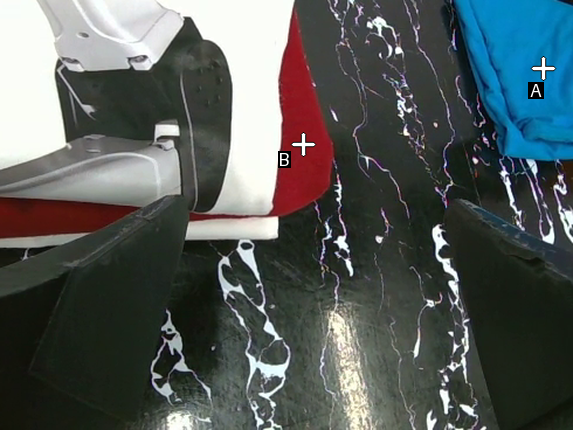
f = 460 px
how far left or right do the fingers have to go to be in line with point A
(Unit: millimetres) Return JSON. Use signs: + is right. {"right_mm": 223}
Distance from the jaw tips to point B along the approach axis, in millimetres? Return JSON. {"estimate_mm": 66}
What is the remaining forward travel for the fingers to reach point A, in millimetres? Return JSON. {"estimate_mm": 281}
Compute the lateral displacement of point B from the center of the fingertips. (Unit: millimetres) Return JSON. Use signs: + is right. {"right_mm": -8}
